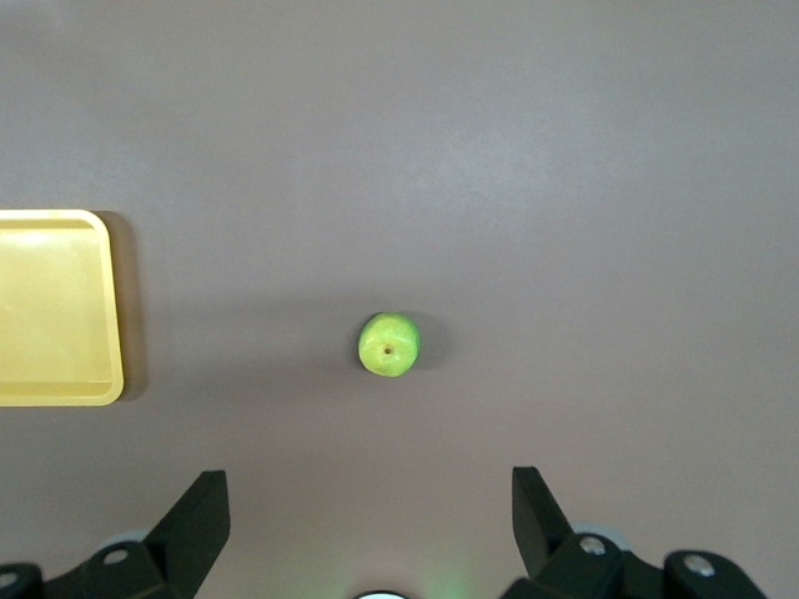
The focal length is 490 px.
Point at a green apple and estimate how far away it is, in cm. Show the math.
Position in the image: (390, 336)
Edge pixels: (383, 374), (395, 313)
Size in the image = sqrt((395 - 383)**2 + (374 - 313)**2) = 62 px
Real size ~ 7.8 cm
Distance = focal length * real size / size in the image = 490 * 7.8 / 62 = 61.6 cm
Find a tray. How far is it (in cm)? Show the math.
Position in the image: (59, 331)
Edge pixels: (61, 210), (61, 404)
Size in the image = 404 - 210 = 194 px
Real size ~ 26.4 cm
Distance = focal length * real size / size in the image = 490 * 26.4 / 194 = 66.7 cm
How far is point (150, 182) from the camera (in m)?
0.633
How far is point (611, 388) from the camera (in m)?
0.666
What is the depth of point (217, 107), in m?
0.616
